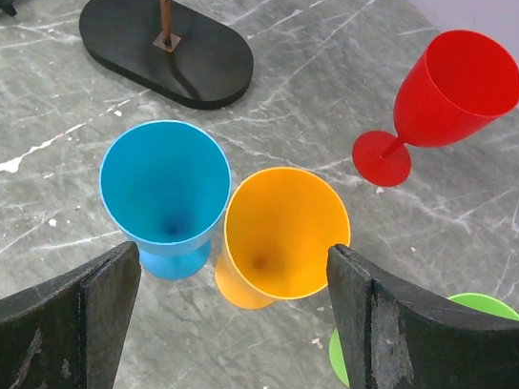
Question: Closer to the gripper's fingertips: the orange cup at [285, 216] or the red goblet?
[A] the orange cup
[B] the red goblet
Answer: [A] the orange cup

Question: Looking at this photo, which direction (right or left) should the gripper shift to line up with the blue cup at [165, 181]?
[A] left
[B] right
Answer: [A] left

Question: Toward the red goblet, does the blue cup at [165, 181] need to move up or down in the image?
[A] up
[B] down
Answer: [A] up

